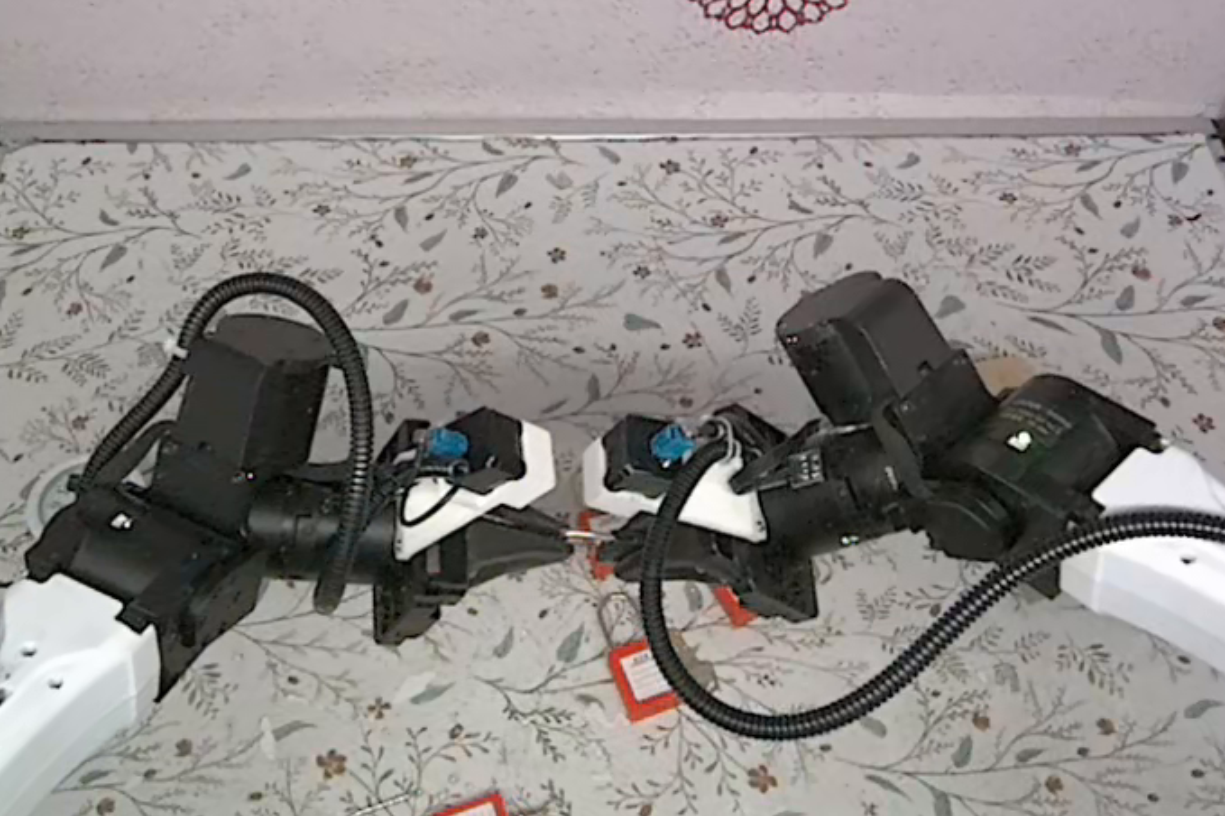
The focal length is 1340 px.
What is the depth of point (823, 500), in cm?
64.6
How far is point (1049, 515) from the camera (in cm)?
53.4
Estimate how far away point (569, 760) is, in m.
0.878
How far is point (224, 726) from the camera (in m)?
0.889
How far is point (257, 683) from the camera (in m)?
0.911
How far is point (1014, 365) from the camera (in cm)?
108.0
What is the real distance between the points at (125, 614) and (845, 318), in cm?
33.0
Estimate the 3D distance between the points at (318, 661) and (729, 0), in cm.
65.3
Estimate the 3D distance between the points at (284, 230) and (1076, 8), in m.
0.725
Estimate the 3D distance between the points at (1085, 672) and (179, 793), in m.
0.609
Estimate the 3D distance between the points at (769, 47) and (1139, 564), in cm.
77.5
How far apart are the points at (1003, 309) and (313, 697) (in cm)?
63.2
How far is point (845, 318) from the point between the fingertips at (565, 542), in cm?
21.9
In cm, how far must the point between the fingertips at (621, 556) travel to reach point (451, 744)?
23.6
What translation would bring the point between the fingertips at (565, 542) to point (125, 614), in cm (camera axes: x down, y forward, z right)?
-1.1, -18.7, -18.0
